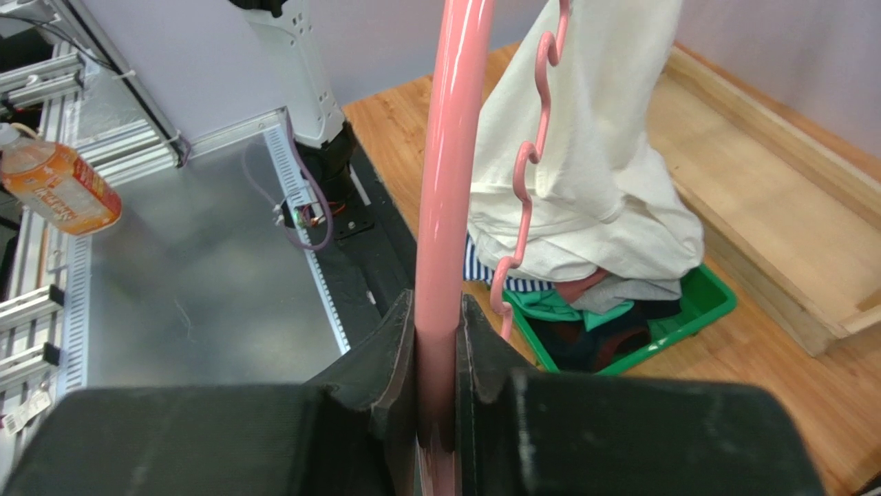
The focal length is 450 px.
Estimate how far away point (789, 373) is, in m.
0.52
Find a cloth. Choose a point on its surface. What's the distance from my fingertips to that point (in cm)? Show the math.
Where the fingertips would meet: at (432, 297), depth ≈ 14.9 cm
Cloth: at (616, 290), depth ≈ 49.5 cm
Ahead = object depth - fingertip depth = 49.5 - 14.9 = 34.6 cm
Right of the fingertips ≈ 20.3 cm
Down from the fingertips ≈ 3.2 cm
Distance = √(ahead² + right² + down²) = √(34.6² + 20.3² + 3.2²) = 40.2 cm
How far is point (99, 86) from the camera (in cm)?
109.3
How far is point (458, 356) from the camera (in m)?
0.09
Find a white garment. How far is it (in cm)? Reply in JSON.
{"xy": [613, 221], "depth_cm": 45.7}
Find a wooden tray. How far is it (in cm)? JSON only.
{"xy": [784, 202], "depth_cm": 65.9}
